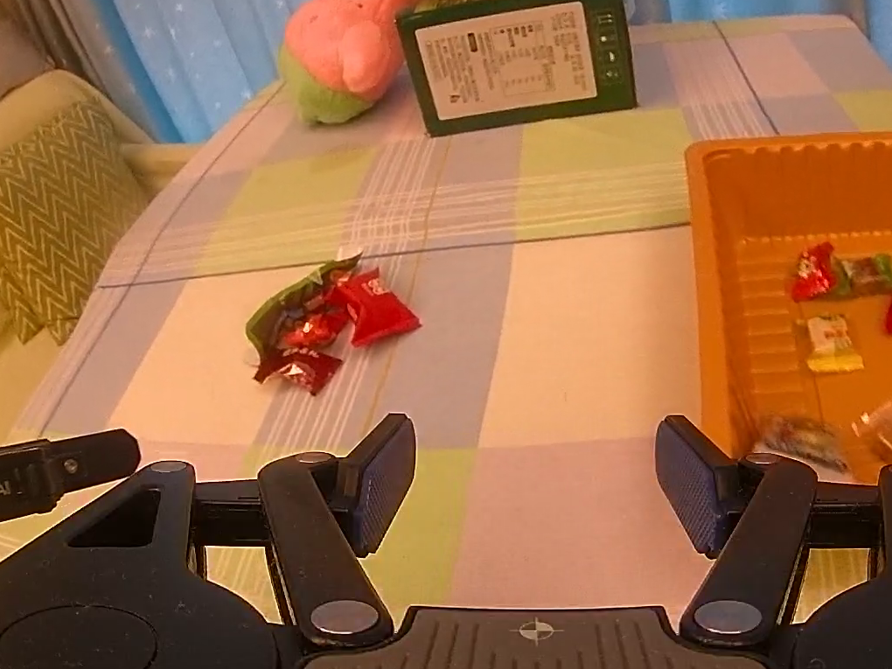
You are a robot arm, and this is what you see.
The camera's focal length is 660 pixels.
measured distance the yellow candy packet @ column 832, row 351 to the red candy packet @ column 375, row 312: 29 centimeters
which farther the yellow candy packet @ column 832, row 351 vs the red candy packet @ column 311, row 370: the red candy packet
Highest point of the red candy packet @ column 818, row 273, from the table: 2 centimeters
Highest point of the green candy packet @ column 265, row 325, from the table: 4 centimeters
